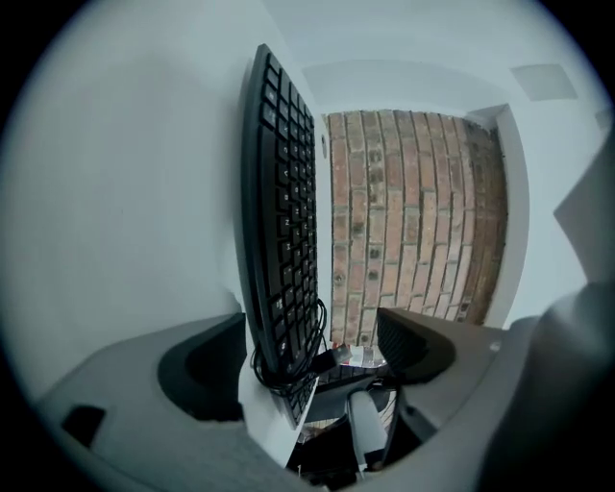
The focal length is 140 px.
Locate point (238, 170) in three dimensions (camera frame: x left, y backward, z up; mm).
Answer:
(60, -107, 63)

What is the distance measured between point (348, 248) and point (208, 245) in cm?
47.7

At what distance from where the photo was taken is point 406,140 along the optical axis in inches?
15.38

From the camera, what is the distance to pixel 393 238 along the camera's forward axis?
468 millimetres

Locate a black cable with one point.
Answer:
(324, 363)

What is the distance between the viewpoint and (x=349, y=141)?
44.7cm

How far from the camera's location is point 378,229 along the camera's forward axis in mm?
477

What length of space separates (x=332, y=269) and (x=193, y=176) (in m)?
0.521

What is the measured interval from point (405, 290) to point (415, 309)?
4.32 inches

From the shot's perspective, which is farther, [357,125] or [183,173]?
[357,125]

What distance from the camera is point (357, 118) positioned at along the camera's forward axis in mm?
420

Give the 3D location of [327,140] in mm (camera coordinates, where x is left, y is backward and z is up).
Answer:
(-57, -421, 349)

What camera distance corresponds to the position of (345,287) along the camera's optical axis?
545mm

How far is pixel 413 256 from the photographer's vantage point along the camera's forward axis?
458 millimetres

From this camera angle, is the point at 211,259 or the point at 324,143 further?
the point at 324,143

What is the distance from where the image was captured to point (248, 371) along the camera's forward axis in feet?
0.384

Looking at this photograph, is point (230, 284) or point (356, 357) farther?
point (356, 357)

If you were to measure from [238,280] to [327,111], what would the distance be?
0.644 m
